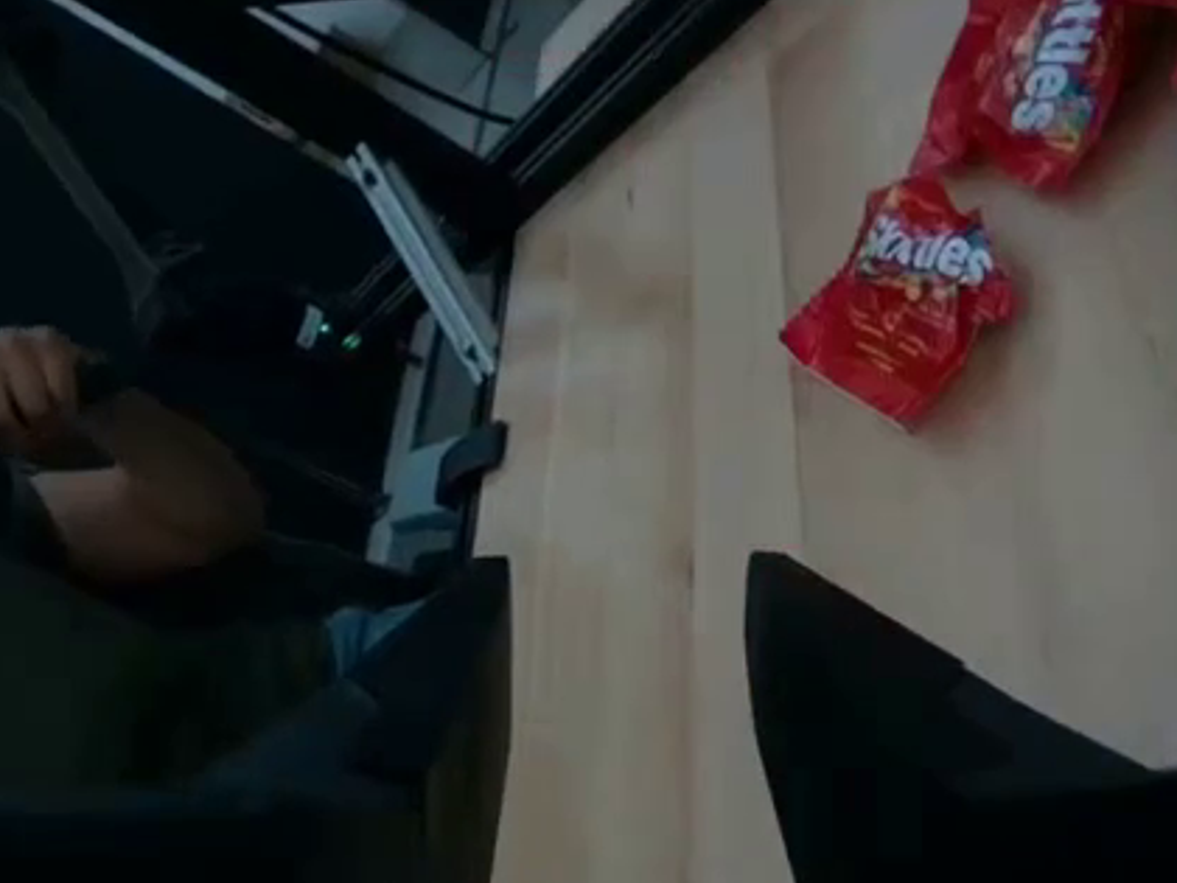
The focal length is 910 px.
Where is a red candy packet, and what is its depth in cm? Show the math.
Location: (884, 334)
Edges: (851, 393), (967, 214)
Apparent size = √((967 − 851)² + (393 − 214)²) = 213 px
Actual size ≈ 6.1 cm
Depth = focal length × actual size ÷ apparent size = 910 × 6.1 ÷ 213 = 26.1 cm
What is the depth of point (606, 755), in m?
0.312
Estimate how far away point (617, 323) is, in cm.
42.3
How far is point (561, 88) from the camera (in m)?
0.529
